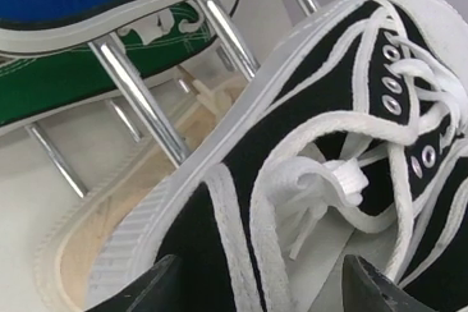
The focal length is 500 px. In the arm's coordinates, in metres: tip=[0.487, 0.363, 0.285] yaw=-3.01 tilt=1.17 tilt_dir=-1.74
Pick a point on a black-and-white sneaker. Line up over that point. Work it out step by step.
Black-and-white sneaker: pixel (345, 124)
Going straight down, the gripper lands at: (263, 264)
Offset right in the image ≈ 0.024 m
Offset up in the image ≈ 0.046 m
Image right, in the arm's axes = (cos(yaw), sin(yaw)) = (cos(-3.01), sin(-3.01)) = (-0.991, -0.131)
Image up, in the arm's axes = (-sin(yaw), cos(yaw)) = (0.131, -0.991)
Move = offset right × image right + offset up × image up = 0.024 × (-0.991, -0.131) + 0.046 × (0.131, -0.991) = (-0.018, -0.049) m
Goal = tip + move = (0.487, 0.363) + (-0.018, -0.049) = (0.469, 0.314) m
Length of the move = √((-0.018)² + (-0.049)²) = 0.052 m
Already lined up (within 0.02 m)? 0.052 ≥ 0.02, so no
